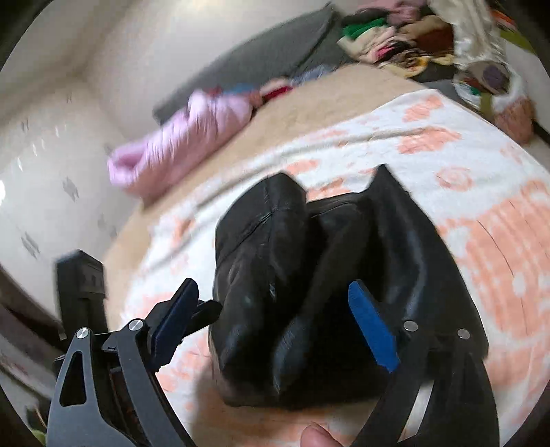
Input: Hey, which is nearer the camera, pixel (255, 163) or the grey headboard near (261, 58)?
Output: Pixel (255, 163) is closest.
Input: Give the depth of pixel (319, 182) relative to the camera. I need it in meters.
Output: I'd say 0.413 m.
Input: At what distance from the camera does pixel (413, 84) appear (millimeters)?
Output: I'd say 533 mm.
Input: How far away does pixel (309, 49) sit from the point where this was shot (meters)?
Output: Maybe 1.301 m.
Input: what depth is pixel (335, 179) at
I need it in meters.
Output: That's 0.393 m.
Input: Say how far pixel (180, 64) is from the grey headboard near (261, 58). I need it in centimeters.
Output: Straight line: 90.7 cm.
